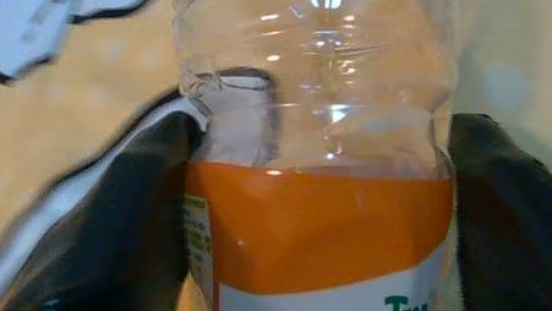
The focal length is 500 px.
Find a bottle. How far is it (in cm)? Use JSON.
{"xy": [320, 115], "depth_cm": 7.8}
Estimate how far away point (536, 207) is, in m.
0.07
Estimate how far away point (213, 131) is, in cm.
8.3
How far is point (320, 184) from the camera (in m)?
0.07
